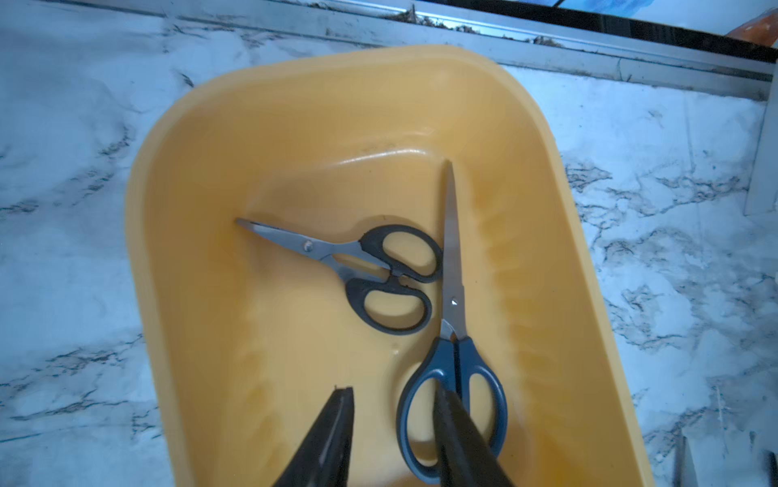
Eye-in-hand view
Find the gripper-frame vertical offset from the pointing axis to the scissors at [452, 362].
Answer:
You'd move 3.6 cm down.
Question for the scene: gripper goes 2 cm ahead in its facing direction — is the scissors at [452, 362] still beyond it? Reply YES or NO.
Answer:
YES
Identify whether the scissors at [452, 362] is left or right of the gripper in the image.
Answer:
Right for the scissors at [452, 362].
